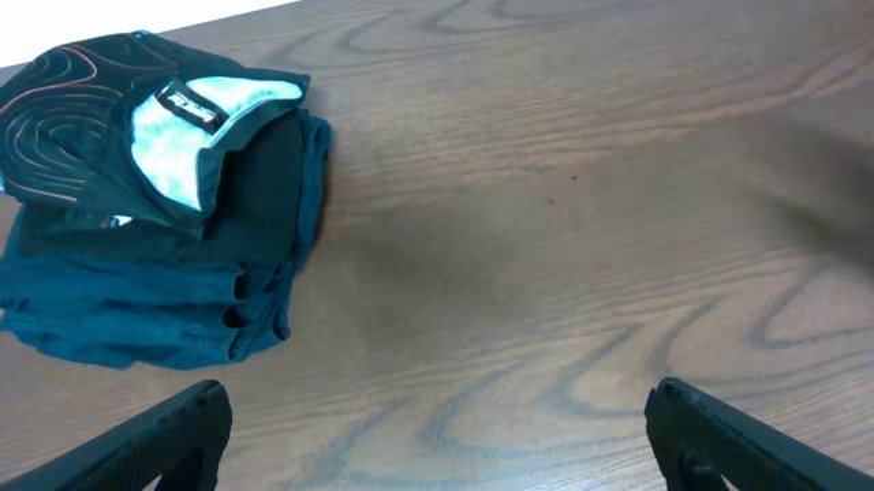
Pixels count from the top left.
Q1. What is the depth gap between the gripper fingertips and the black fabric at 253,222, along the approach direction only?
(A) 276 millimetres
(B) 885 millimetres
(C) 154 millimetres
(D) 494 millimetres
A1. (A)

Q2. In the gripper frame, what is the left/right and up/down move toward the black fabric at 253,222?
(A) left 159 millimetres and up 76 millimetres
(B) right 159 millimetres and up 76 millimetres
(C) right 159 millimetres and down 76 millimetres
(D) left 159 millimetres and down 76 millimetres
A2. (D)

